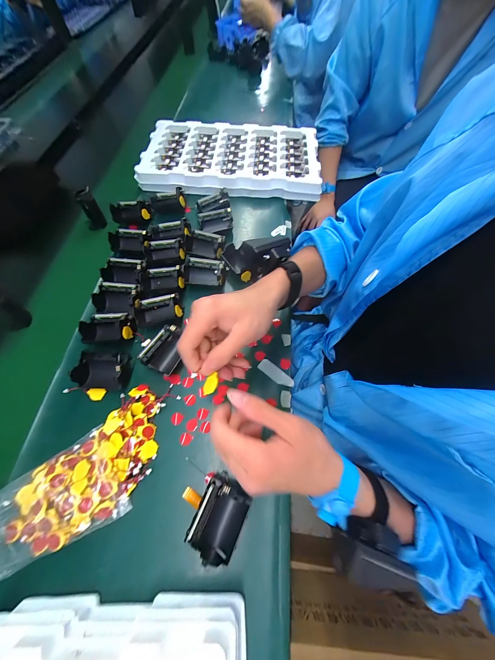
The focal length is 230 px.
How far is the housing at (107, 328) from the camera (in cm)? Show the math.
Endpoints: (78, 329), (136, 327)
Real span ≈ 9.4 cm
Apparent span = √((136 - 78)² + (329 - 327)²) = 58 px
Distance from the camera = focal length · real span / apparent span = 230 · 9.4 / 58 = 37.3 cm
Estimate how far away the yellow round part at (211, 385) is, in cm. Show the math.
Endpoints: (215, 372), (206, 395)
Real span ≈ 2.7 cm
Apparent span = √((215 - 206)² + (395 - 372)²) = 25 px
Distance from the camera = focal length · real span / apparent span = 230 · 2.7 / 25 = 24.8 cm
